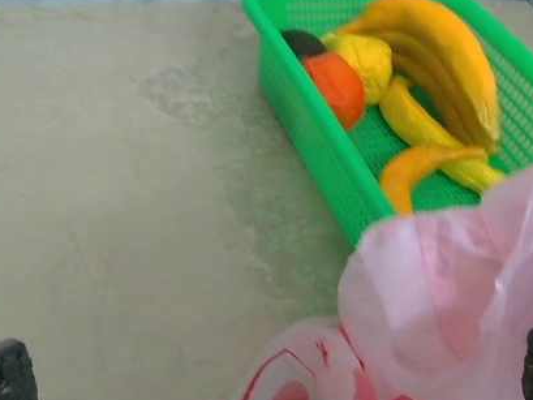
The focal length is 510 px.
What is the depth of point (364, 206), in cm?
34.9
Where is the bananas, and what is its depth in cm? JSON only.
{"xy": [438, 47], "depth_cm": 46.7}
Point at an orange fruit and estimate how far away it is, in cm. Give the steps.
Pixel: (336, 86)
Opposite edges: (320, 54), (361, 117)
Span in the image = sqrt((361 - 320)**2 + (117 - 54)**2) = 75 px
True span ~ 6.5 cm
Distance from the camera = focal length * true span / span in the image = 510 * 6.5 / 75 = 44.2 cm
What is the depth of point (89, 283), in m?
0.341
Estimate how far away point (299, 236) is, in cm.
40.7
